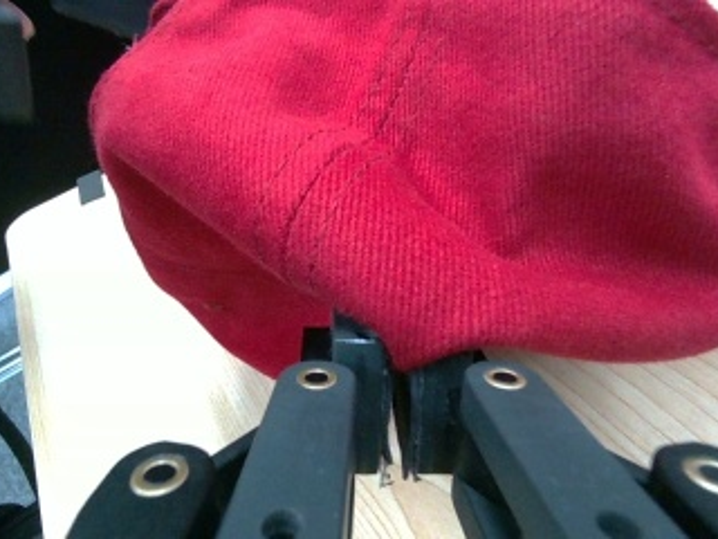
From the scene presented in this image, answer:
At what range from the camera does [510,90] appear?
0.289ft

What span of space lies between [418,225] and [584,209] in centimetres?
3.2

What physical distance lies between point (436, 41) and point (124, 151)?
63 mm

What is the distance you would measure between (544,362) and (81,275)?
28.5 cm

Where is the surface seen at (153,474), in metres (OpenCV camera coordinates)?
(-0.024, 0.024, 0.055)

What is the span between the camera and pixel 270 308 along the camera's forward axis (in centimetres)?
14.0

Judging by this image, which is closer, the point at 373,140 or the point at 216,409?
the point at 373,140

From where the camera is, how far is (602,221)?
3.62 inches

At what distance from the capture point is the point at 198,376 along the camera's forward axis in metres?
0.236

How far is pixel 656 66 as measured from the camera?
8.7 centimetres

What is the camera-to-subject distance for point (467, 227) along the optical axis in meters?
0.092

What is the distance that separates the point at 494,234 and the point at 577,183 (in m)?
0.017

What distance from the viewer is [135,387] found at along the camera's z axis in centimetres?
23.9

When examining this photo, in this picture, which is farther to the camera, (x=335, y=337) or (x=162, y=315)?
(x=162, y=315)

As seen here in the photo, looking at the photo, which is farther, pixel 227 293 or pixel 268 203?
pixel 227 293

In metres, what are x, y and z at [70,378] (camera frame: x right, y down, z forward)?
(-0.153, 0.058, 0.251)

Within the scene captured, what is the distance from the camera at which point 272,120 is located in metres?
0.088

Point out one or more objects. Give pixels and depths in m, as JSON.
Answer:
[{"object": "fabric", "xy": [420, 306], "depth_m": 0.081}]
